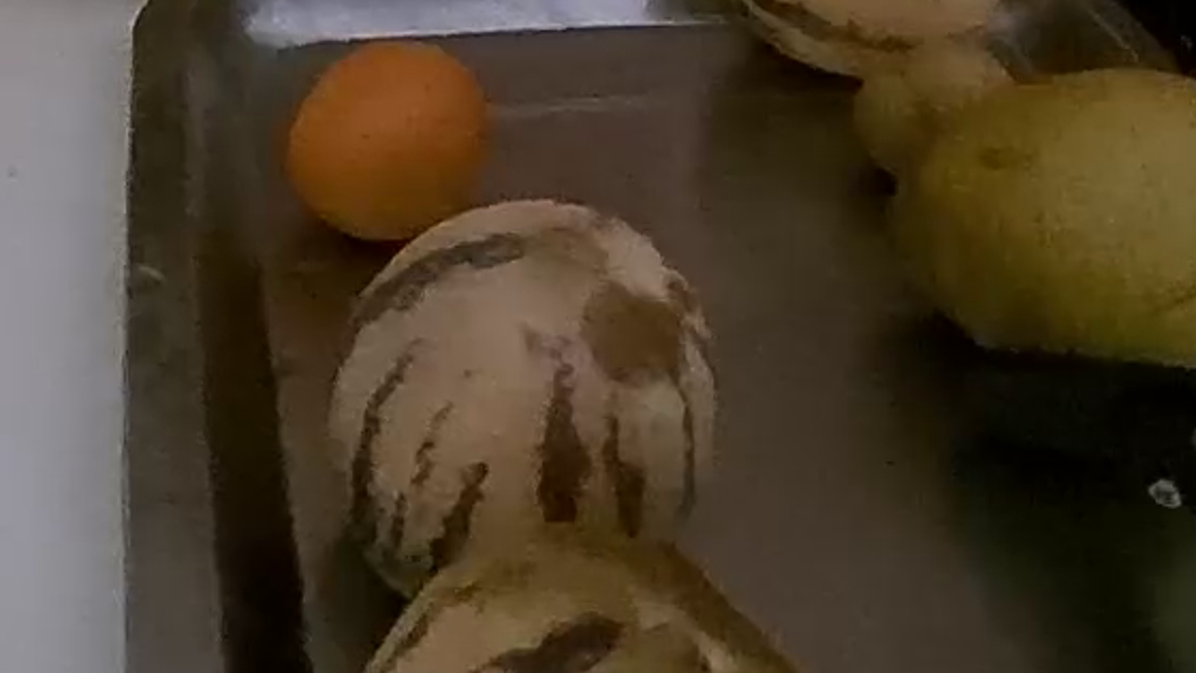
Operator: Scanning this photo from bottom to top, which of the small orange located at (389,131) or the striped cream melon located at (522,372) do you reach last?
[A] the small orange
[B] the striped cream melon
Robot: A
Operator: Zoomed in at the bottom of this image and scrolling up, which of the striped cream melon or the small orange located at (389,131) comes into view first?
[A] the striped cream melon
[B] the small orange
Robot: A
